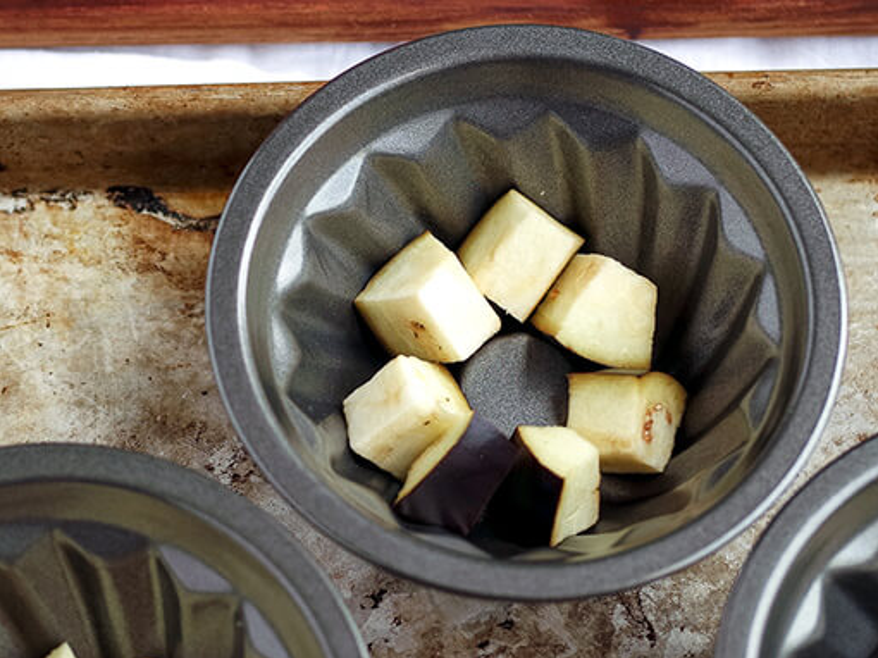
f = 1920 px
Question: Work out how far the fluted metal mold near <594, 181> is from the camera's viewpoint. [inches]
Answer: 12.9in

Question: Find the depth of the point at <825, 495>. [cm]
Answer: 28.6cm

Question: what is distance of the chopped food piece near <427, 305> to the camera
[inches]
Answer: 12.4in

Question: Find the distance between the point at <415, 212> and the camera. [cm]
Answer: 33.4cm

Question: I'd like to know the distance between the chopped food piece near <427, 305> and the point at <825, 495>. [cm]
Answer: 7.2cm

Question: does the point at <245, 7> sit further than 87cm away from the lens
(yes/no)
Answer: no

